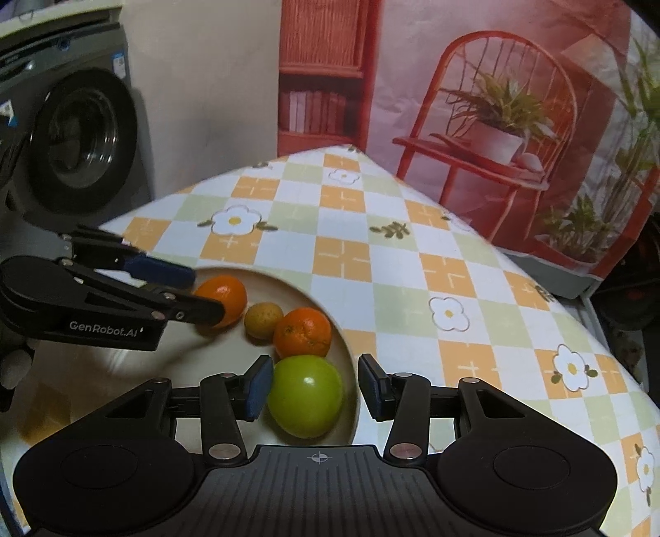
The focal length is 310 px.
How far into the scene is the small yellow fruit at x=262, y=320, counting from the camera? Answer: 0.211 m
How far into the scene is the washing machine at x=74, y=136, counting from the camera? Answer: 0.738 m
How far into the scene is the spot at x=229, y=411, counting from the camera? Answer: 0.075 m
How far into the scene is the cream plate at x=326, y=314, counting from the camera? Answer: 0.215 m
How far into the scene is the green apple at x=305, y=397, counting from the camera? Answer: 0.154 m
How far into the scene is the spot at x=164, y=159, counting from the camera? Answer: 1.063 m
